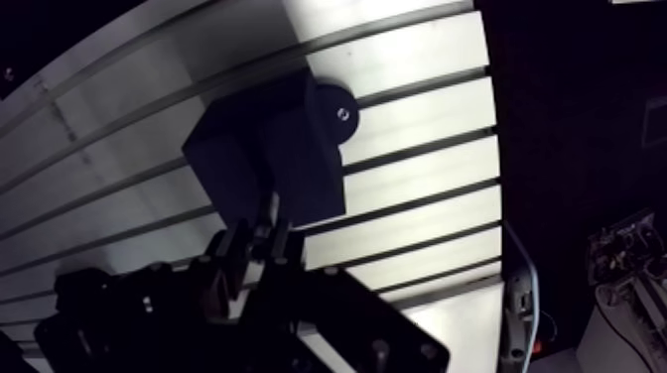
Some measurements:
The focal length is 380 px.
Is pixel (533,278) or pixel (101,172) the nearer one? pixel (101,172)
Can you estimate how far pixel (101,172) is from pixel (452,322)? 15.6 inches
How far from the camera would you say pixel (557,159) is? 55.6 inches
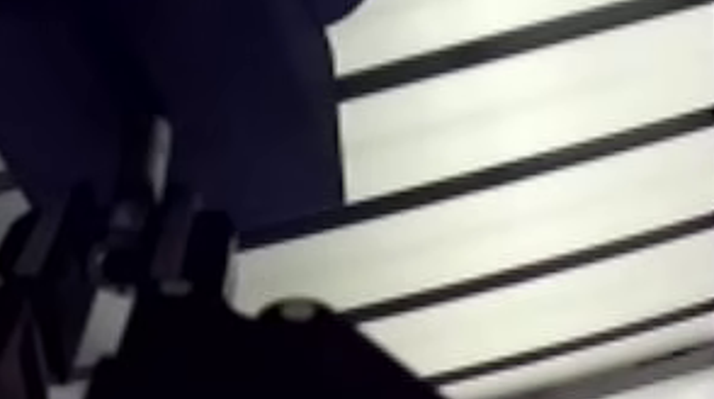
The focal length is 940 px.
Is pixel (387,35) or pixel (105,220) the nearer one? pixel (105,220)
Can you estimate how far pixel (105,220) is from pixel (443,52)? 5.8 inches
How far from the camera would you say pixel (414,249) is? 13.2 inches
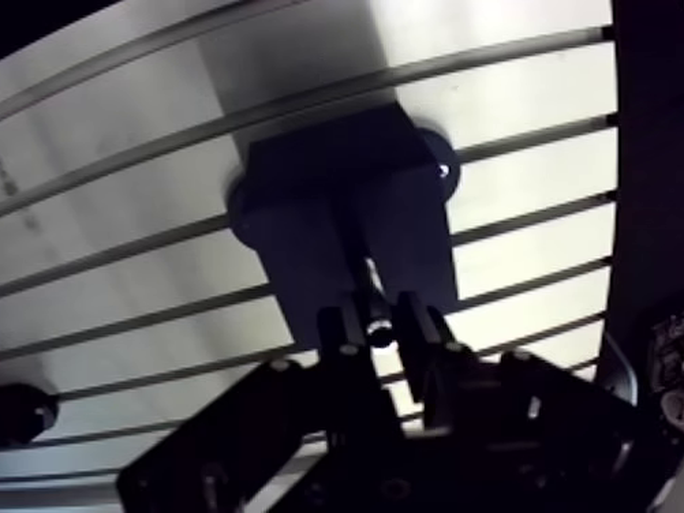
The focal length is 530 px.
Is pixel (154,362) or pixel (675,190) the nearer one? pixel (154,362)
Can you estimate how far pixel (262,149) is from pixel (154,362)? 6.7 inches
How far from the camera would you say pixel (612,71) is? 9.6 inches
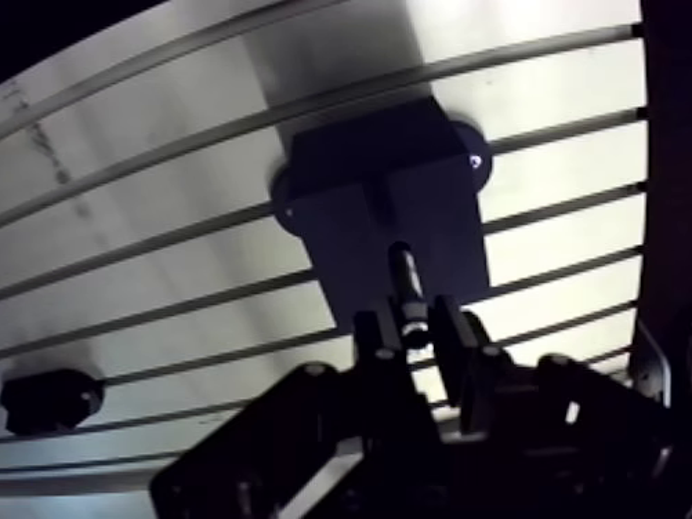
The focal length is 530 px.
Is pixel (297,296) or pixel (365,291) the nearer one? pixel (365,291)
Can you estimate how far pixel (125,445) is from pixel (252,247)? 9.6 inches
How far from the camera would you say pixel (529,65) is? 9.8 inches
